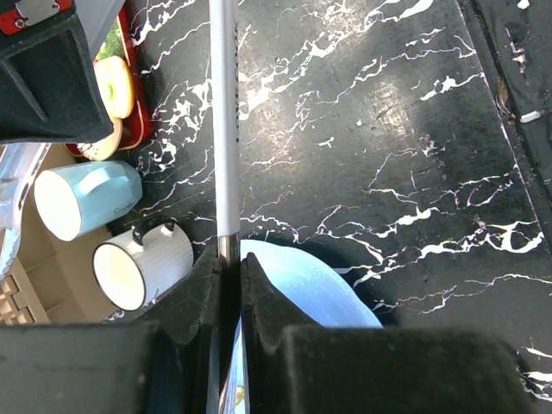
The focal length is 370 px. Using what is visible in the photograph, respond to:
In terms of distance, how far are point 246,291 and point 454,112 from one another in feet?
0.901

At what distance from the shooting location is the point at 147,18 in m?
0.405

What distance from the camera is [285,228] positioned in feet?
1.341

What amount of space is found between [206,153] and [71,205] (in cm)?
16.2

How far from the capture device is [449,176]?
0.325 m

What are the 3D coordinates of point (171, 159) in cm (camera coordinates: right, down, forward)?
(-13.0, -5.8, 45.0)

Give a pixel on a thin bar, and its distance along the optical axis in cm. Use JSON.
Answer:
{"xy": [223, 130], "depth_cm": 10.8}

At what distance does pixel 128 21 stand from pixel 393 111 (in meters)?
0.314

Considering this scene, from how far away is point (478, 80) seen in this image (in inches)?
11.66

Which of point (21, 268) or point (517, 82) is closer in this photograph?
point (517, 82)

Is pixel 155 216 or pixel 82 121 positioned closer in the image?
pixel 82 121

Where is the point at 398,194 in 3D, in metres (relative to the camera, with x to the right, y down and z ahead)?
(0.108, -0.011, 0.348)

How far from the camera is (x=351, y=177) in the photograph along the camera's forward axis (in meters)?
0.361

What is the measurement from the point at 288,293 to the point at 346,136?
0.617 ft

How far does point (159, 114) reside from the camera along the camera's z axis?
43.7 centimetres

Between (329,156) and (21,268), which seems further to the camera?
(21,268)

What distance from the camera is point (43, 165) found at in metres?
0.471

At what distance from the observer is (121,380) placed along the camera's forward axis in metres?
0.030
